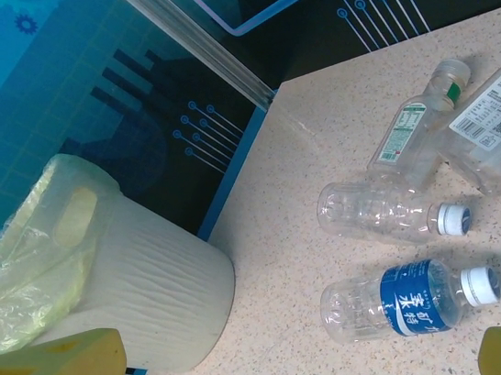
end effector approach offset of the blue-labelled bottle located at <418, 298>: 0.166 metres
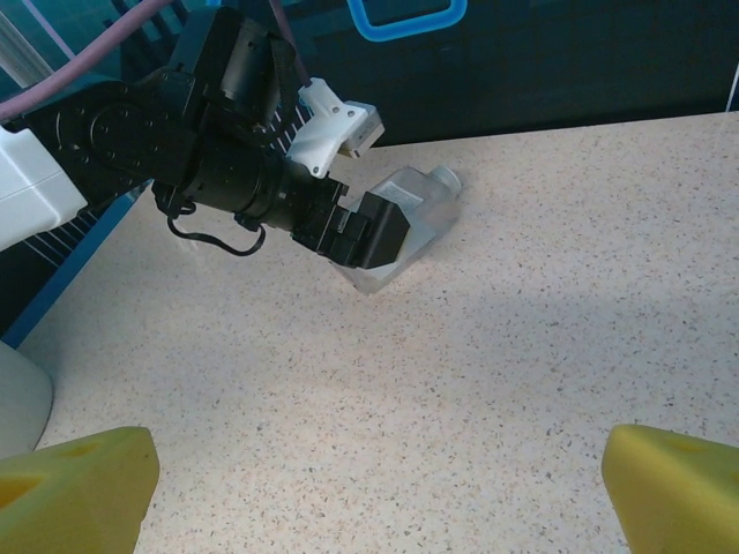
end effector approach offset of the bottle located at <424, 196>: 0.375 metres
